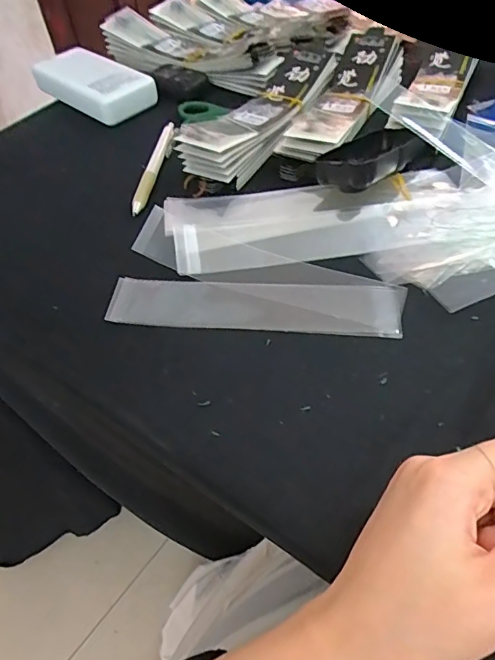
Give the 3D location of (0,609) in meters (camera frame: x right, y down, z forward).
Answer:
(-0.452, 0.512, 0.873)

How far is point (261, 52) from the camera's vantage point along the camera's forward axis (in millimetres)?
491

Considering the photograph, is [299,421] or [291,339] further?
[291,339]

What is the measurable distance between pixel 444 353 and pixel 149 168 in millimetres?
288

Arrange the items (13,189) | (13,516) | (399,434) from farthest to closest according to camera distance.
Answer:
(13,516) → (13,189) → (399,434)

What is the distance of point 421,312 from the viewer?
31.1cm

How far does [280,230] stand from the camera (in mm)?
374

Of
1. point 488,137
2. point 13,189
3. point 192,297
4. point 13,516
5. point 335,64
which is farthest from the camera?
point 13,516

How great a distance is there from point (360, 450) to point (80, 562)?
2.785 ft

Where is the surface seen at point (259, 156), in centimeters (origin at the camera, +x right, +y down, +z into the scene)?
(1.0, -15.3, 41.9)

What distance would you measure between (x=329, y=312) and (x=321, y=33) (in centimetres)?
37.5

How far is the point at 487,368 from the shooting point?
0.275 m

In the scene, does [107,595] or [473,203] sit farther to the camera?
[107,595]

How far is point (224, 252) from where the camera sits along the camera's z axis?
0.356 m

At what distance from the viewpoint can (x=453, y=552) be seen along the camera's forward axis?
17.2 centimetres

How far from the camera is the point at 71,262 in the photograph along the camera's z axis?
673mm

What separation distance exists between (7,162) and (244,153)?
28.3 centimetres

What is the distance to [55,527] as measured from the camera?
90.7cm

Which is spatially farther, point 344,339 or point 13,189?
point 13,189

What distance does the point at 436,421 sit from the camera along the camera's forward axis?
263mm

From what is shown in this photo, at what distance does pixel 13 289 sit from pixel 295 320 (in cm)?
44.0

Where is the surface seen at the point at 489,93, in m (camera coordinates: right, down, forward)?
(0.242, -0.237, 0.477)

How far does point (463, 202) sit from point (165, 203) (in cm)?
23.0
